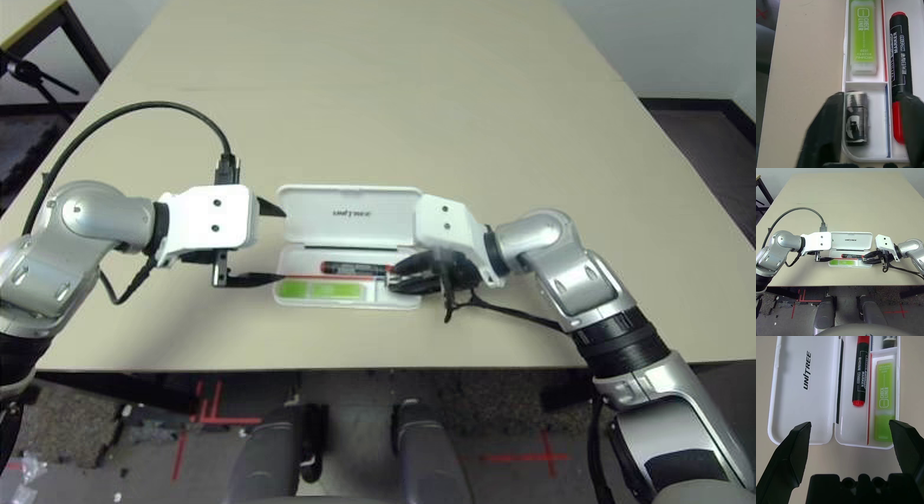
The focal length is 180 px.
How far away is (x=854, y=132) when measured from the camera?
0.135 m

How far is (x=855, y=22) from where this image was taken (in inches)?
6.81

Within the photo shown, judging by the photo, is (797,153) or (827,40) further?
(827,40)

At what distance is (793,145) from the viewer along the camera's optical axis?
0.146 metres

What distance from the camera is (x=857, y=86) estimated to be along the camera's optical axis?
15.5 centimetres

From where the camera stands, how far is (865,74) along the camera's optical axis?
0.521 ft

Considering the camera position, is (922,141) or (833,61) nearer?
(922,141)

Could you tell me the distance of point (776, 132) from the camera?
0.494 ft

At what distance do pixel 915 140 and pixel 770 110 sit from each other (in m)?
0.122

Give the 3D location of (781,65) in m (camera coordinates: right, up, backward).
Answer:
(-0.055, 0.018, -0.173)

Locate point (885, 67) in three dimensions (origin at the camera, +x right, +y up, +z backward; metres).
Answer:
(0.041, 0.015, -0.156)

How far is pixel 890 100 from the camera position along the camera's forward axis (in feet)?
0.478

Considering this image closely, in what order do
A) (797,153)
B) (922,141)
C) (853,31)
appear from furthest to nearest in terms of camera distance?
(853,31) → (797,153) → (922,141)

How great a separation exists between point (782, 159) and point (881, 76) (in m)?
0.108

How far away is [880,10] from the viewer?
0.181m

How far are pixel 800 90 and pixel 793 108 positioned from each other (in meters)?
0.017

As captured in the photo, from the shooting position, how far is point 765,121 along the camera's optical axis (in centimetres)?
15.5

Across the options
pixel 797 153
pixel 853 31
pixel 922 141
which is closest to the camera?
pixel 922 141

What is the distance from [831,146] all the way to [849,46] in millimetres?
114

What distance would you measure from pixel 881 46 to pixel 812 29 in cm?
7.4

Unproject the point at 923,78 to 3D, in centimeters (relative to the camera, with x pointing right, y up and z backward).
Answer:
(7.5, 0.5, -15.1)

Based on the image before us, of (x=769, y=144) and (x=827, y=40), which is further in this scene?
(x=827, y=40)
